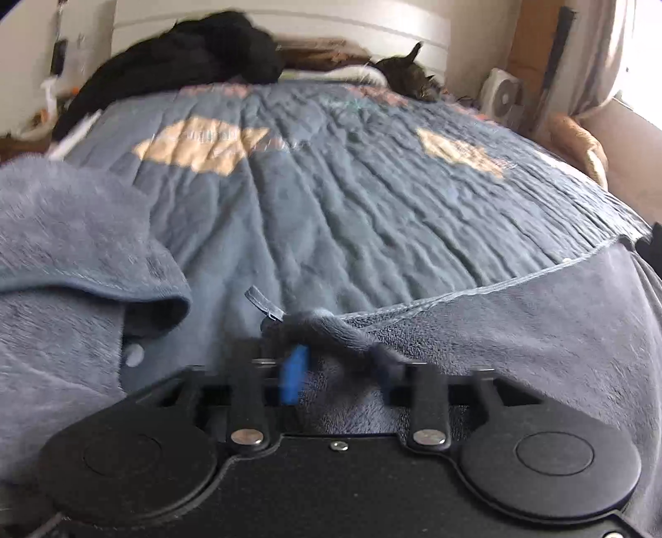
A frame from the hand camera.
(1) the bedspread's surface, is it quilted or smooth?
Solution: Quilted
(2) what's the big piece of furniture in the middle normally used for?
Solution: sleeping or resting
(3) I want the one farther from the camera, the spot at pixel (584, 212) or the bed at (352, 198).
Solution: spot at pixel (584, 212)
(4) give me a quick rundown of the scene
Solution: It's a bedroom seen from low down, with a bed filling most of the view and a pale headboard behind it. A grey-blue cover with tan patches is spread over the bed, with grey plush cloth in front and a dark heap near the headboard. Bright light comes in from the right, and black gripper parts show along the bottom.
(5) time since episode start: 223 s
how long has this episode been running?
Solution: 223 s
